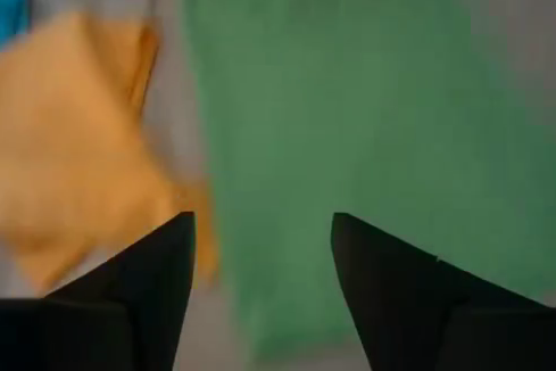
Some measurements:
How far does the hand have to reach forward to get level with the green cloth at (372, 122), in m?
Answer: 0.120m
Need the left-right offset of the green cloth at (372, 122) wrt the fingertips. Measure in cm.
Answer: Right 7.0cm
